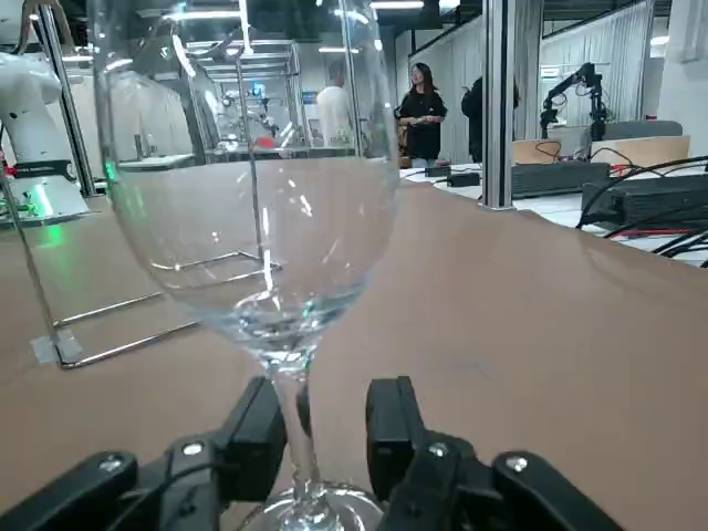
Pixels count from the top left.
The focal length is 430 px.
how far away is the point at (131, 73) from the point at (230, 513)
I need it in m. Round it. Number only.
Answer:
0.18
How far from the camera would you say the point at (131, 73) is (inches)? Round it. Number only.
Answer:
4
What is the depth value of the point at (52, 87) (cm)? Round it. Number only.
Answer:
105
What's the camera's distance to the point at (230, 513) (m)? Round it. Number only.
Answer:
0.19
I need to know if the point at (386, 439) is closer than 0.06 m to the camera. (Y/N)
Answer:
N
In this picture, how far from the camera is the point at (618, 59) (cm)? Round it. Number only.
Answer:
409
